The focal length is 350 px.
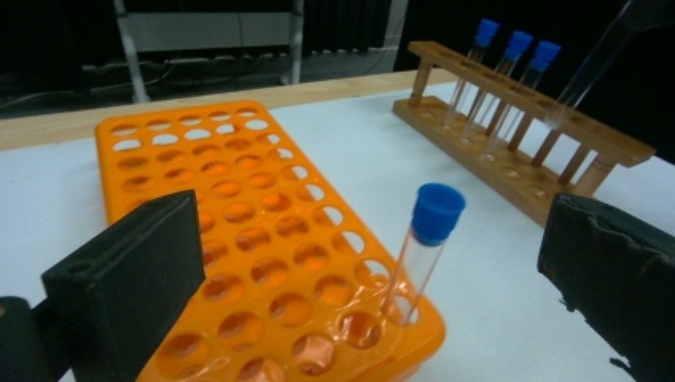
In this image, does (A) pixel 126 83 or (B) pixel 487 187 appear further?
(A) pixel 126 83

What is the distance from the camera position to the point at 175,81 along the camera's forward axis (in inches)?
71.47

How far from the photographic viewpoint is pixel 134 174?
0.680 feet

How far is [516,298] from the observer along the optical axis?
23.4cm

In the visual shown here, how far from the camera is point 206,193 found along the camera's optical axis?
0.666 feet

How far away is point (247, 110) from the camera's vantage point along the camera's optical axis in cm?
29.3

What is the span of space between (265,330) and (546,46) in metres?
0.300

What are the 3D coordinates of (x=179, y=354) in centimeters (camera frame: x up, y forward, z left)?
(-6.3, 13.4, 6.2)

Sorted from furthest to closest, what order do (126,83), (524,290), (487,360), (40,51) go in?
(126,83), (40,51), (524,290), (487,360)

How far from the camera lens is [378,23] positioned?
2483 millimetres

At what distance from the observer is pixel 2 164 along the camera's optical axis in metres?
0.268

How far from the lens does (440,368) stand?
190 mm

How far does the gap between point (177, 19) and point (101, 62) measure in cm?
64.8

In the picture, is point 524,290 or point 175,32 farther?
point 175,32

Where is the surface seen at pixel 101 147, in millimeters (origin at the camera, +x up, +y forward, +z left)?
(29, 224, 155)

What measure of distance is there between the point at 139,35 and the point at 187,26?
0.196 meters

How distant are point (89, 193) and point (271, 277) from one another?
18.2 centimetres
